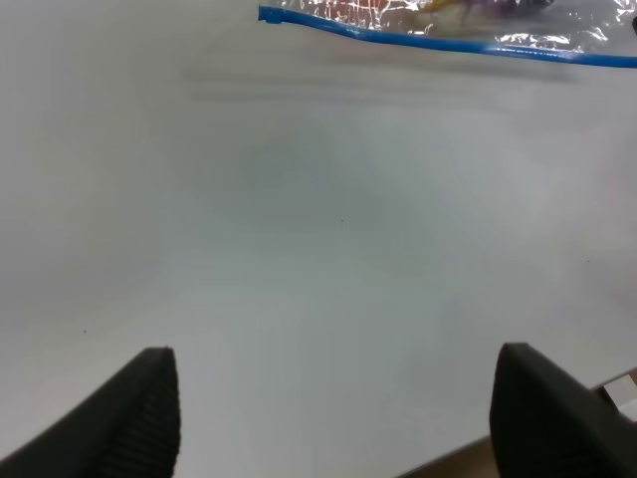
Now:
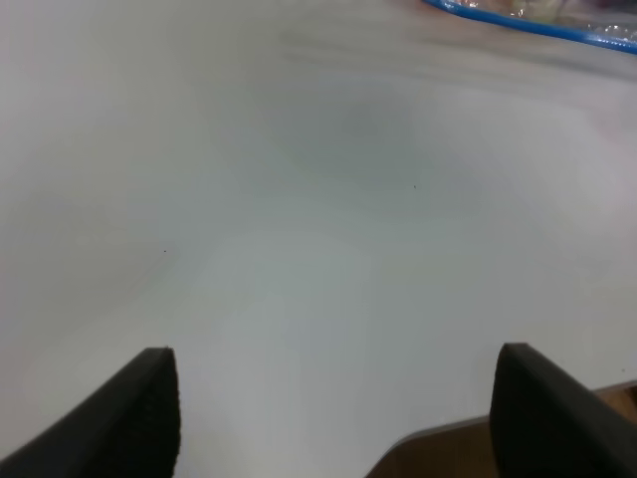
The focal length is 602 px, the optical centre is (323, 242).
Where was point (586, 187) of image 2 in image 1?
[512, 203]
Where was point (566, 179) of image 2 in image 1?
[492, 197]
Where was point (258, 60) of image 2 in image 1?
[161, 104]
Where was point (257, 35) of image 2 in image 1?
[157, 76]
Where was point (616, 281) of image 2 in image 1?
[554, 298]
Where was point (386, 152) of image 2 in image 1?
[310, 191]
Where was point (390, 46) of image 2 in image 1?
[299, 74]
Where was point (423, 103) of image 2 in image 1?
[341, 132]
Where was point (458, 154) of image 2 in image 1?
[383, 184]
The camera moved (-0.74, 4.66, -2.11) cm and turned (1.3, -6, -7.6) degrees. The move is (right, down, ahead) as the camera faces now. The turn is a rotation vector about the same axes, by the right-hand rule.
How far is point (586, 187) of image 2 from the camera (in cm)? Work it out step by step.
Same point in image 1: (512, 203)
Lens distortion: small
With the camera's turn undone = (512, 203) rotated by (-1.3, 6, 7.6) degrees = (586, 246)
Disparity in y = 246 − 187 = 59 px
Pixels from centre = 246 − 242 = 4 px
Depth = (focal length × move down − pixels from centre × move ahead) ÷ disparity = (602 × 4.66 − 4 × (-2.11)) ÷ 59 = (2805.32 − (-8.44)) ÷ 59 = 2813.76 ÷ 59 = 47.7 cm
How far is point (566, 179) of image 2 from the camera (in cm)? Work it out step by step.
Same point in image 1: (492, 197)
Lens distortion: small
With the camera's turn undone = (492, 197) rotated by (-1.3, 6, 7.6) degrees = (566, 237)
Disparity in y = 237 − 179 = 58 px
Pixels from centre = 237 − 242 = -5 px
Depth = (focal length × move down − pixels from centre × move ahead) ÷ disparity = (602 × 4.66 − (-5) × (-2.11)) ÷ 58 = (2805.32 − 10.55) ÷ 58 = 2794.77 ÷ 58 = 48.2 cm
